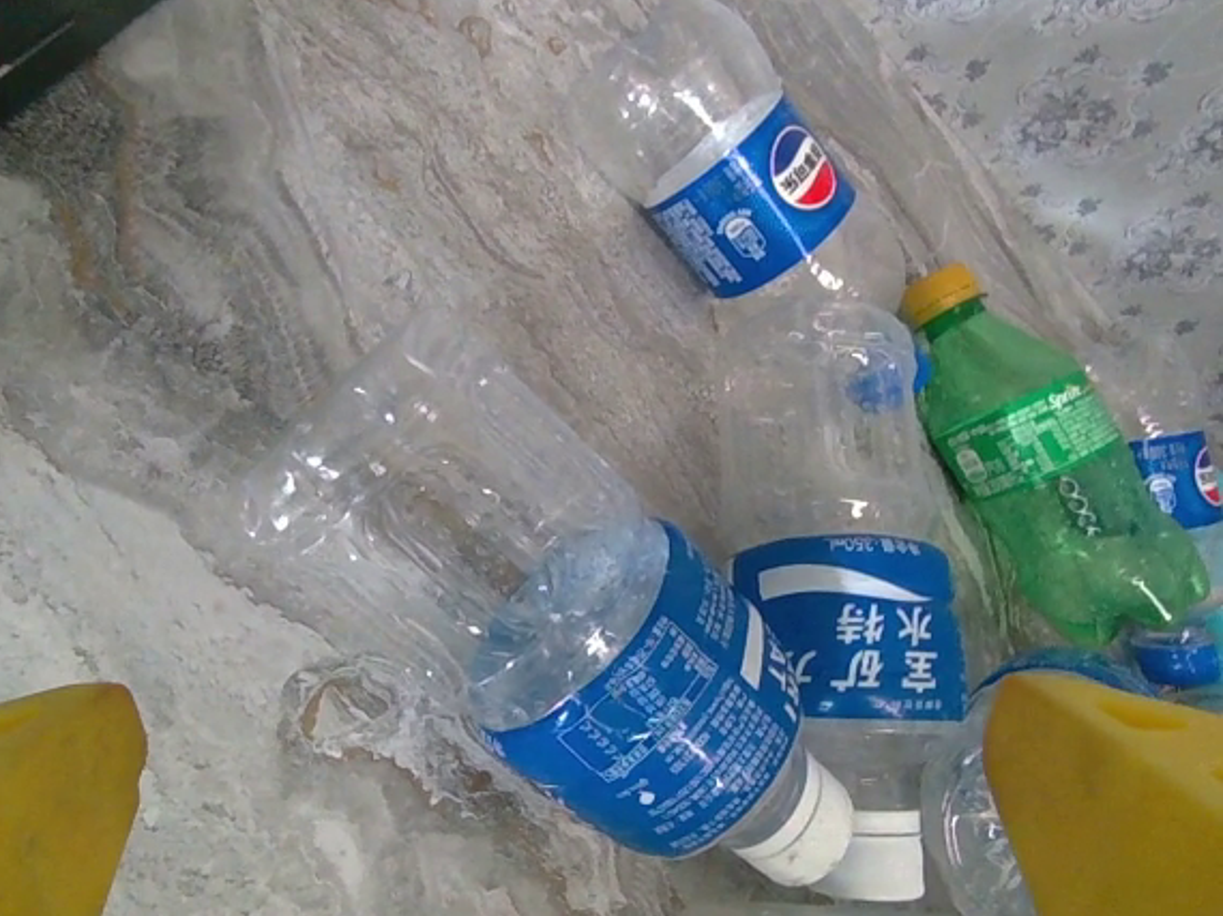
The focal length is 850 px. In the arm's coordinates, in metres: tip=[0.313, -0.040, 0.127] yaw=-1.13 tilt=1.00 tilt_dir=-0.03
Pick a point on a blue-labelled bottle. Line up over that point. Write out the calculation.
Blue-labelled bottle: at (580, 646)
Where the gripper would land: (253, 745)
Offset right in the image ≈ 0.045 m
Offset up in the image ≈ 0.018 m
Image right, in the arm's axes = (cos(yaw), sin(yaw)) = (cos(-1.13), sin(-1.13)) = (0.427, -0.904)
Image up, in the arm's axes = (-sin(yaw), cos(yaw)) = (0.904, 0.427)
Move = offset right × image right + offset up × image up = 0.045 × (0.427, -0.904) + 0.018 × (0.904, 0.427) = (0.035, -0.033) m
Target = tip + move = (0.313, -0.040) + (0.035, -0.033) = (0.348, -0.073) m
Length of the move = √(0.035² + (-0.033)²) = 0.048 m
Lined up before moving (within 0.02 m)? 0.048 ≥ 0.02, so no
